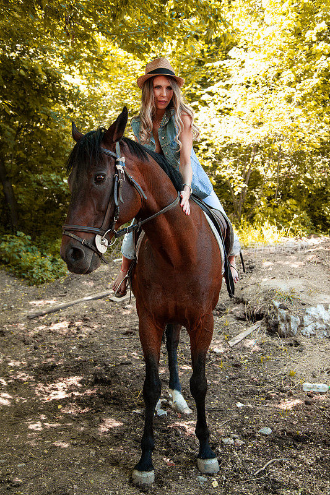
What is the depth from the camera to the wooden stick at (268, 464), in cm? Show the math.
Opposite edges: (253, 474), (287, 458)
Actual size across the line of sight ≈ 27.5 cm
Size in pixels = √((287 − 253)² + (474 − 458)²) = 38 px
Focal length ≈ 370 px
Depth = focal length × actual size ÷ size in pixels = 370 × 27.5 ÷ 38 = 267.8 cm
